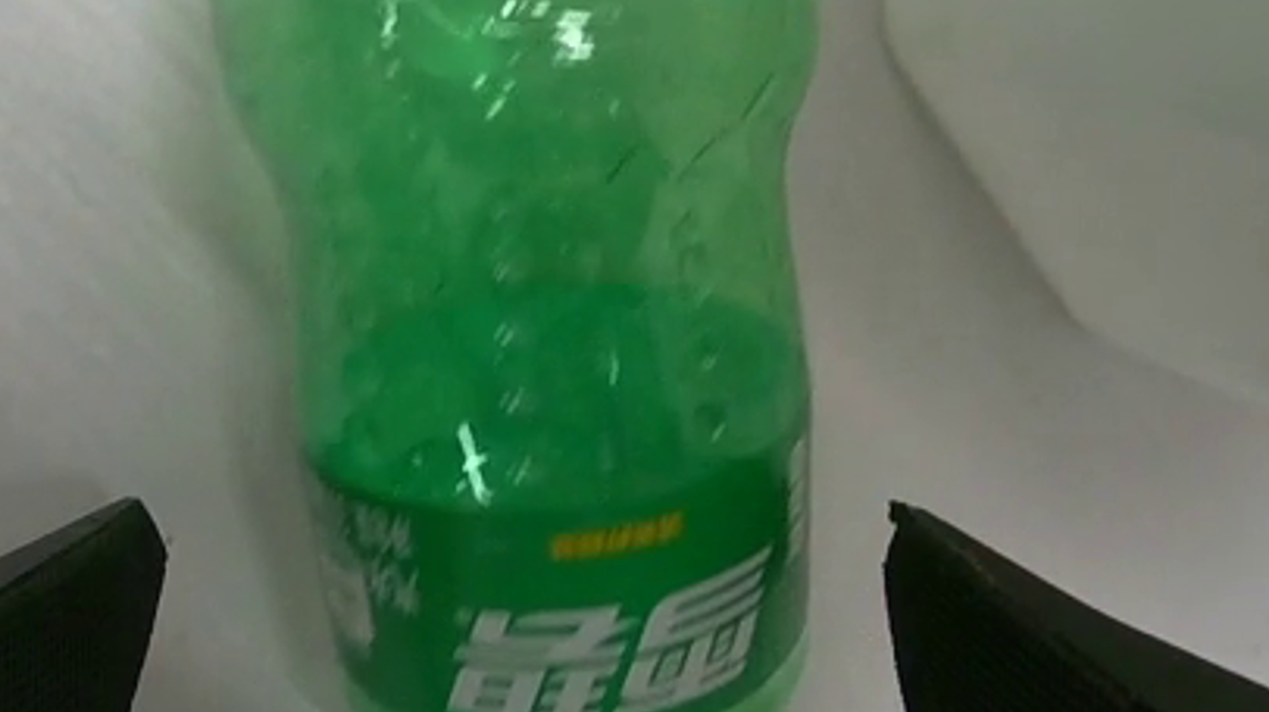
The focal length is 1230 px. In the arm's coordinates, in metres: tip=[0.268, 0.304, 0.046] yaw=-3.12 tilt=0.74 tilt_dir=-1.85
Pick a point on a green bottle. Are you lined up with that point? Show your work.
Green bottle: at (517, 32)
Spot straight below the gripper: (517, 539)
Offset right in the picture ≈ -0.006 m
Offset up in the picture ≈ 0.056 m
Picture right, in the arm's axes = (cos(yaw), sin(yaw)) = (cos(-3.12), sin(-3.12)) = (-1.000, -0.022)
Picture up, in the arm's axes = (-sin(yaw), cos(yaw)) = (0.022, -1.000)
Move = offset right · picture right + offset up · picture up = -0.006 · (-1.000, -0.022) + 0.056 · (0.022, -1.000) = (0.007, -0.056) m
Goal = tip + move = (0.268, 0.304) + (0.007, -0.056) = (0.275, 0.248) m
Distance to move = √(0.007² + (-0.056)²) = 0.056 m
Lined up (within 0.02 m)? 0.056 ≥ 0.02, so no
